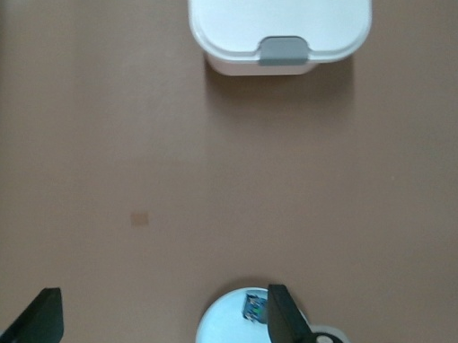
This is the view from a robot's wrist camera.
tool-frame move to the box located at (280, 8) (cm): 13 to the right / 24 up / 32 forward
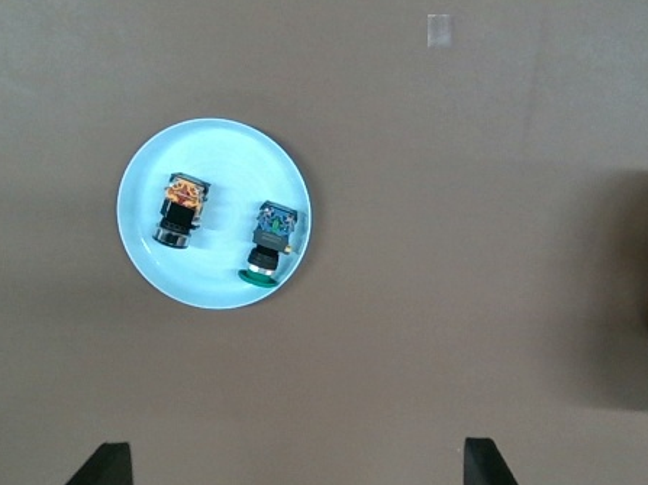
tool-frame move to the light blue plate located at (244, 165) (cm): 8 to the left / 10 up / 39 forward
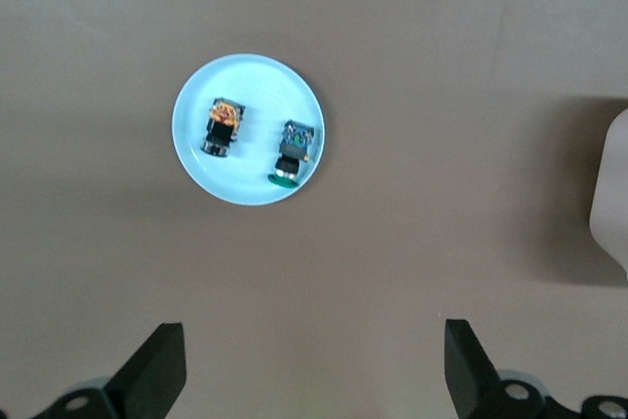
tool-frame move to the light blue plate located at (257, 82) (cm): 10 to the left / 13 up / 39 forward
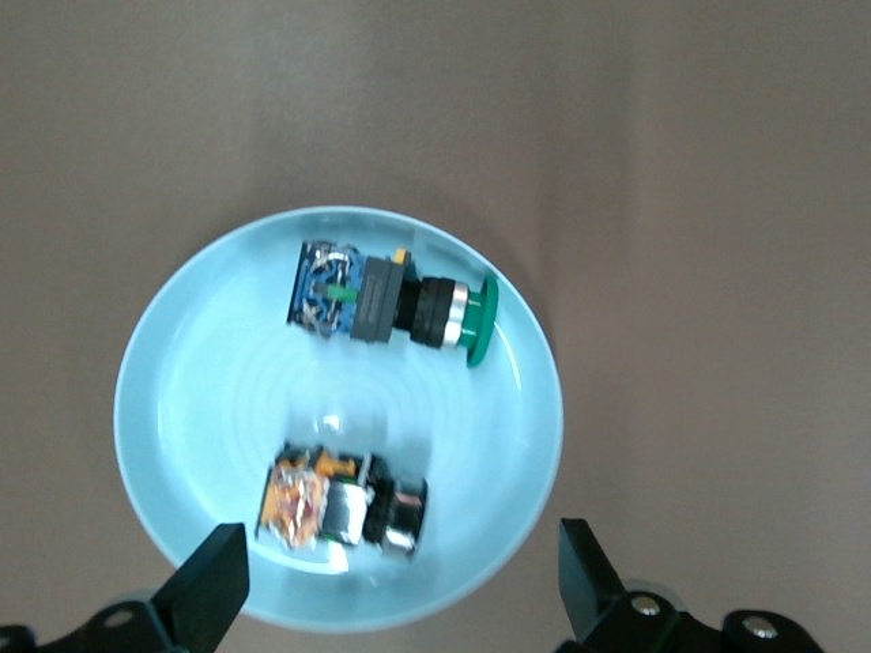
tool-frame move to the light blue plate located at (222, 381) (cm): 8 to the left / 3 up / 7 forward
